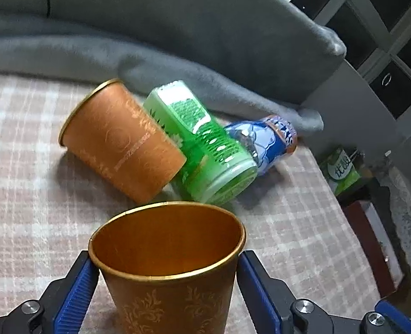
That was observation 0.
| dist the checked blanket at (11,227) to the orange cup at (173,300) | 129 mm. |
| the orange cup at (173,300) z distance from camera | 86 mm. |
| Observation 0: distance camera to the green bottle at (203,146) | 216 mm. |
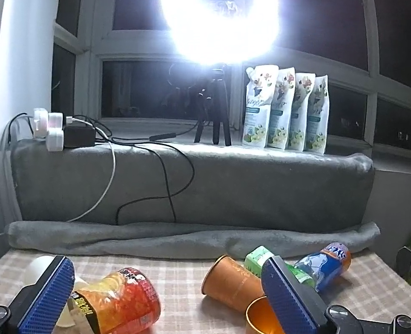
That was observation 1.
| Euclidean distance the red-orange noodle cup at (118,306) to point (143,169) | 274 mm. |
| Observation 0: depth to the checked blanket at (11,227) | 137 mm. |
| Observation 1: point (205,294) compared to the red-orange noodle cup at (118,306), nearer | The red-orange noodle cup at (118,306). |
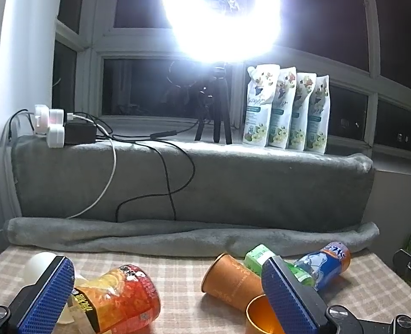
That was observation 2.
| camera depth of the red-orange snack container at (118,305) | 243 mm. |
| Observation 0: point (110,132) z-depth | 168 mm. |
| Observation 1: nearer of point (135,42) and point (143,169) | Point (143,169). |
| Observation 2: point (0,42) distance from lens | 375 mm. |
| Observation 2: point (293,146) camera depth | 707 mm. |
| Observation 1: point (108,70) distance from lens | 1142 mm. |
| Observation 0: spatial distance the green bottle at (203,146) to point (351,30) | 1656 mm. |
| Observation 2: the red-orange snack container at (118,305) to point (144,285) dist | 41 mm. |
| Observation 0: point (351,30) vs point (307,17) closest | Point (307,17). |
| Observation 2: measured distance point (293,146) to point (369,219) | 293 mm. |
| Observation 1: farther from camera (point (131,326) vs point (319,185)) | Point (319,185). |
